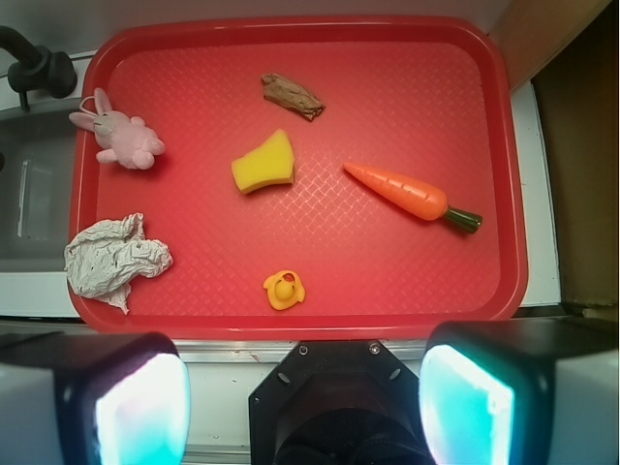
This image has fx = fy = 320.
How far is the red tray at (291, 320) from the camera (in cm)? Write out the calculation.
Actual span ≈ 45.7 cm
Edge pixels: (74, 181), (518, 175)
Apparent span = √((518 − 74)² + (181 − 175)²) = 444 px
Depth = focal length × actual span / apparent span = 320 × 45.7 / 444 = 32.9 cm
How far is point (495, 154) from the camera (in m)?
0.322
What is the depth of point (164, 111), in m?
0.342
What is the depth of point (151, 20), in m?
0.340
